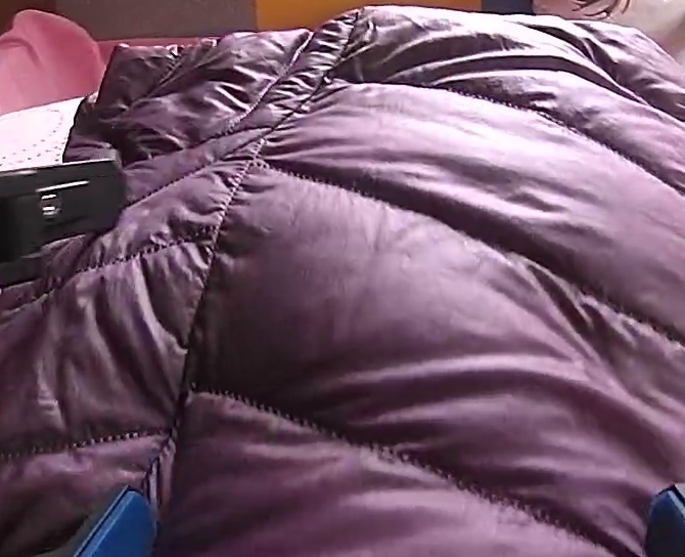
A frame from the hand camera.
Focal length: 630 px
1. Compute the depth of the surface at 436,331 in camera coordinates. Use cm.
Roughly 12.2 cm.
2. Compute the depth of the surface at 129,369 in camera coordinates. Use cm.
Roughly 12.9 cm.
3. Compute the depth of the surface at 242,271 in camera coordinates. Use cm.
Roughly 13.7 cm.
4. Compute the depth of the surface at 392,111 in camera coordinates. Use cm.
Roughly 17.8 cm.
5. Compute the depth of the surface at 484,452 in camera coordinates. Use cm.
Roughly 10.8 cm.
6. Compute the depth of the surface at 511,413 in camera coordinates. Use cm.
Roughly 11.2 cm.
